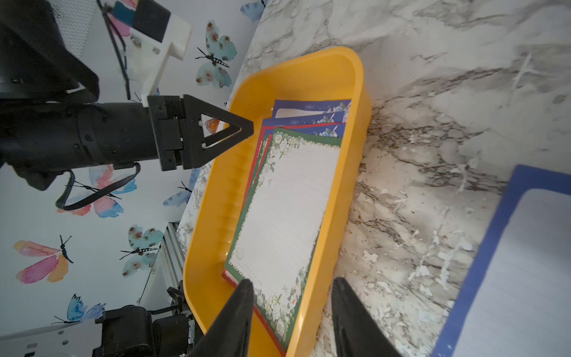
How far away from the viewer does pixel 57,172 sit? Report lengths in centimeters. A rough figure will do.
17 cm
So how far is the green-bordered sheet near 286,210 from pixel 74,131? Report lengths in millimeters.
234 mm
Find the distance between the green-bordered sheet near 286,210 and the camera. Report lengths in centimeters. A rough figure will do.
30 cm
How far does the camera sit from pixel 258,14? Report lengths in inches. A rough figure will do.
22 in
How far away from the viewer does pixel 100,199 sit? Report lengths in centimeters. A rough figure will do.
49 cm
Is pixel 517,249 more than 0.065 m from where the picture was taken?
Yes
